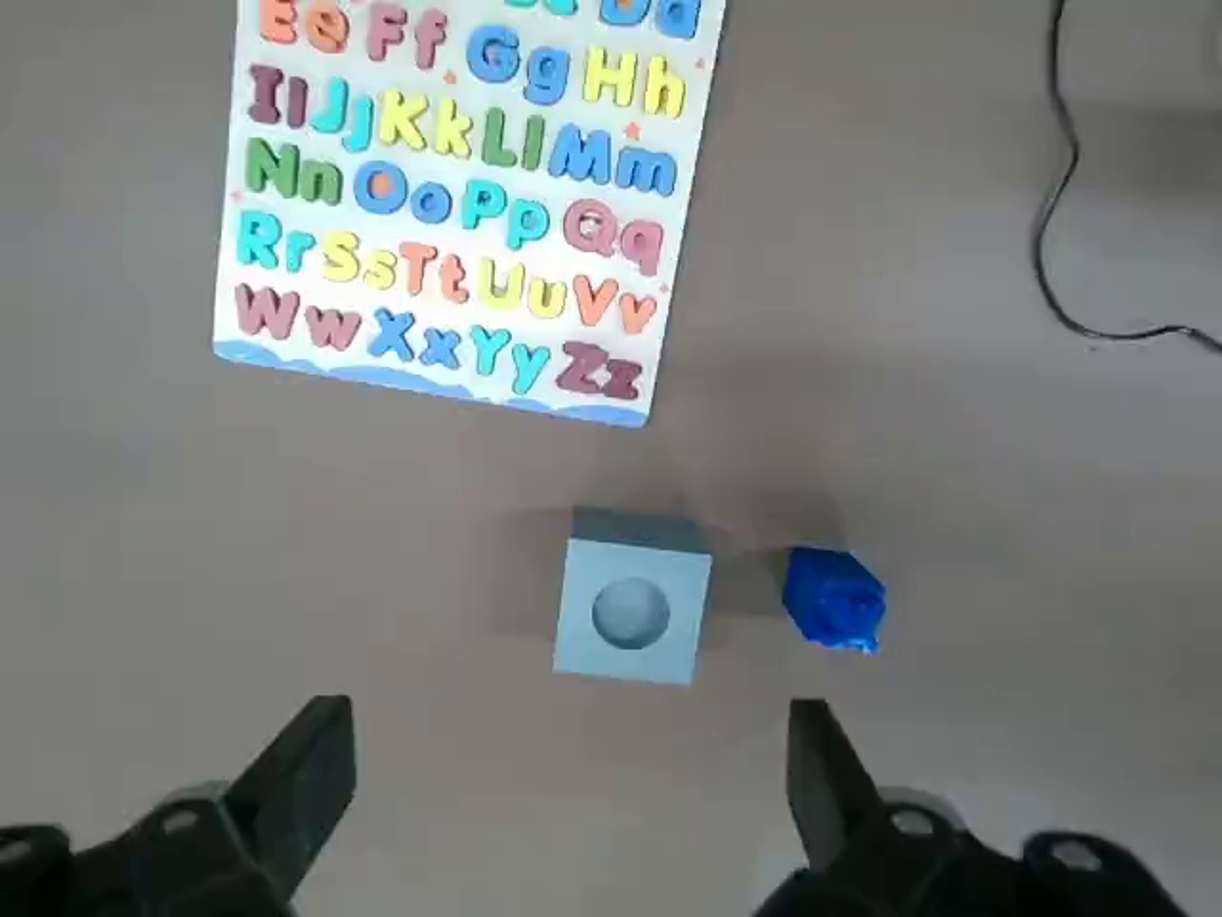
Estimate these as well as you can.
<question>How far off is the block at 638,572 from whoever took this picture?</question>
<answer>Roughly 46.4 cm</answer>
<question>I'd like to know the width of the block at 638,572.</question>
<answer>Roughly 8.9 cm</answer>
